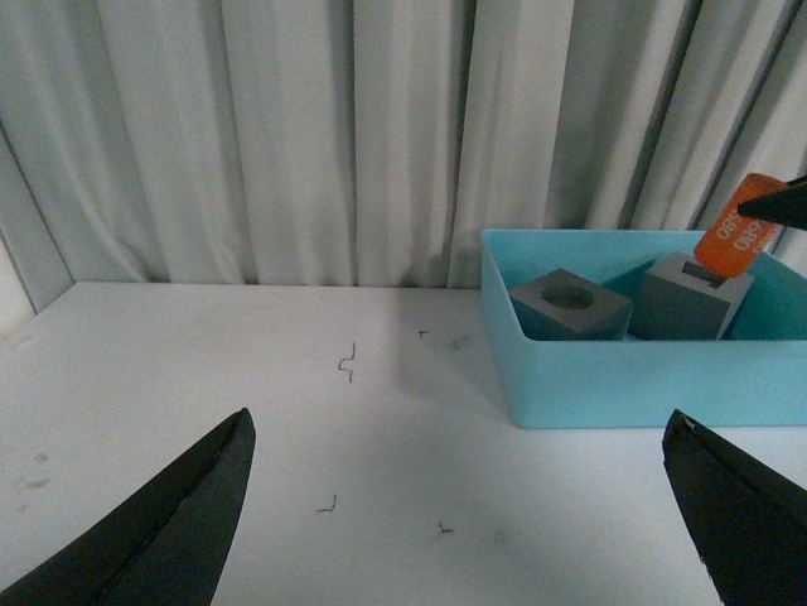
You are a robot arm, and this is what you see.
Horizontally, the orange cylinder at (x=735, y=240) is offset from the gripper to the right.
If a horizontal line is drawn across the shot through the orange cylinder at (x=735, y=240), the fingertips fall below it.
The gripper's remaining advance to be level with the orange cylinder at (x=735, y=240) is 24.2 cm.
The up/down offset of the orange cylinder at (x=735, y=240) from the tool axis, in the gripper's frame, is 6.0 cm down.
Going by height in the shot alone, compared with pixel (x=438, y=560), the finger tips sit higher.
